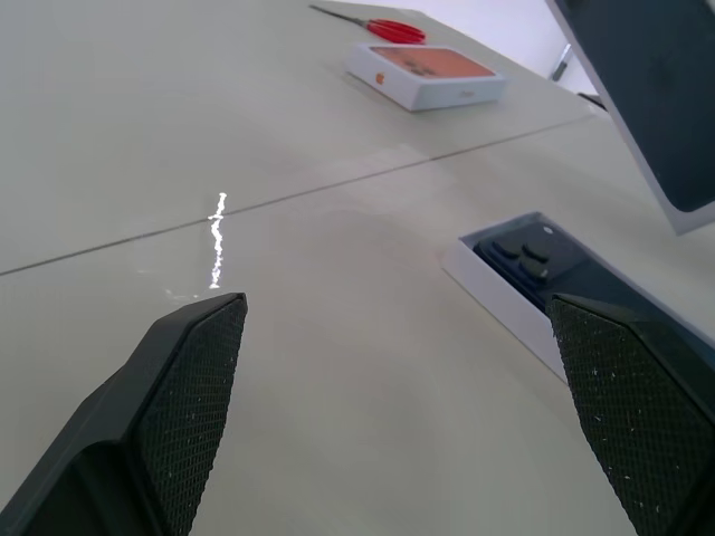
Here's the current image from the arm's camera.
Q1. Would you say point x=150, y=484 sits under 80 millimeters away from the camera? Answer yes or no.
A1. Yes.

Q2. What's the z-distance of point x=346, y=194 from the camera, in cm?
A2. Around 28.2 centimeters.

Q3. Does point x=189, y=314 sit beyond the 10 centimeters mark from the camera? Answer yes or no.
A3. No.

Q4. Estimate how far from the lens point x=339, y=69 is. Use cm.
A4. 45.7 centimeters from the camera.

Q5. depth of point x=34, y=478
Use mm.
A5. Depth: 53 millimeters.

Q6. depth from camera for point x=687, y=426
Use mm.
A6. 60 millimeters from the camera.

